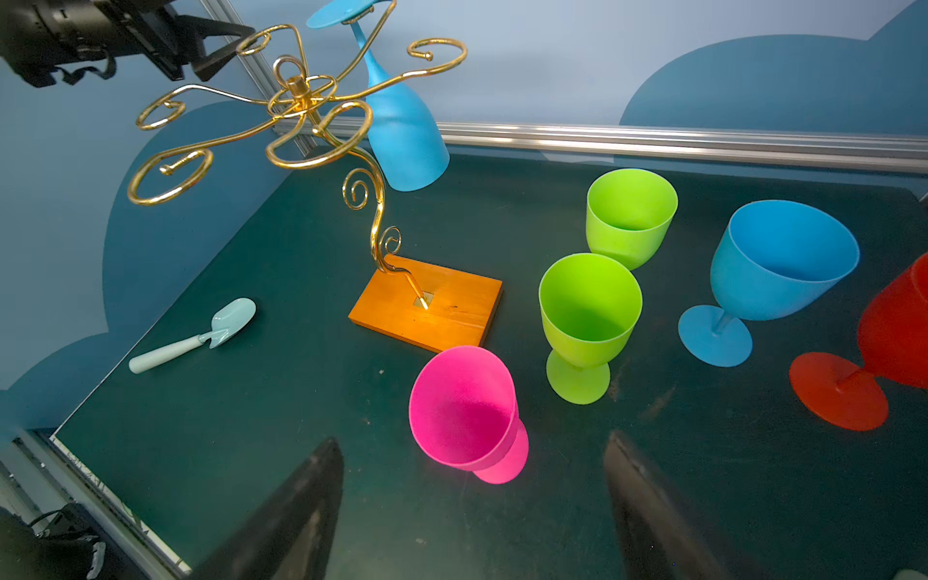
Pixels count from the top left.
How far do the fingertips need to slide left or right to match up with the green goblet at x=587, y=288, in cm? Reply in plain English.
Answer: Lining my fingers up with the green goblet at x=587, y=288 takes a sideways move of 12.5 cm right.
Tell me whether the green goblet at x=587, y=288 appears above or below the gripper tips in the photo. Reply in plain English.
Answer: The green goblet at x=587, y=288 appears above the gripper tips in the photo.
